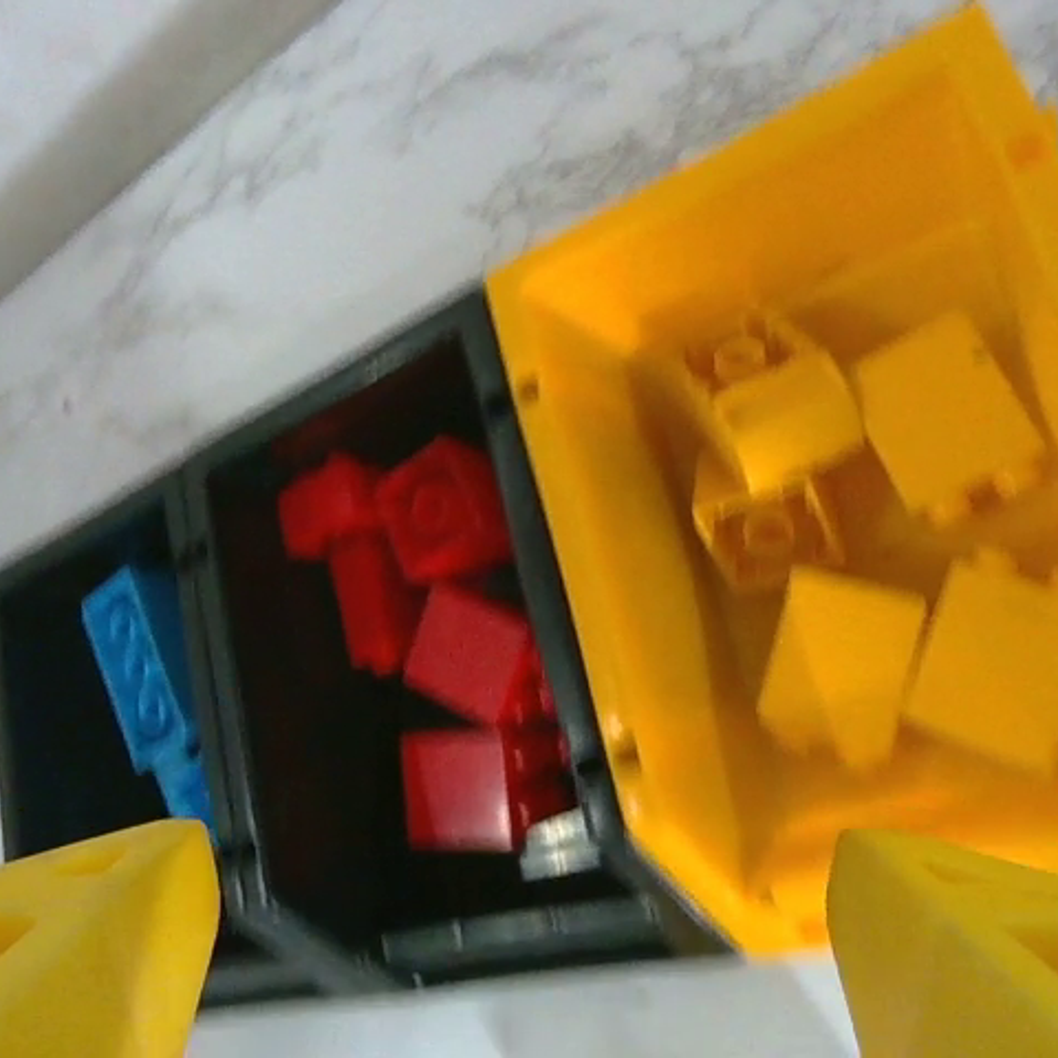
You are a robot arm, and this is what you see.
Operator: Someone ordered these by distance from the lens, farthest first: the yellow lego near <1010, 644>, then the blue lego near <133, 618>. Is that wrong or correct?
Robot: wrong
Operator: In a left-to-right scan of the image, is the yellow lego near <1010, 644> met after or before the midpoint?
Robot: after
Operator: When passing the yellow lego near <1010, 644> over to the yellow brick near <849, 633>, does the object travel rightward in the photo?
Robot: no
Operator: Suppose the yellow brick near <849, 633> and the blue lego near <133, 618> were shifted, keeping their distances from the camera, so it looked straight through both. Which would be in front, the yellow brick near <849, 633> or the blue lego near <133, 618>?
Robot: the yellow brick
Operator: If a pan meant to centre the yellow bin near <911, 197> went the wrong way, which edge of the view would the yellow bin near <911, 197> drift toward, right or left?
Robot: right
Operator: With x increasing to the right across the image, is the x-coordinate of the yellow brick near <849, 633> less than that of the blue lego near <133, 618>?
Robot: no
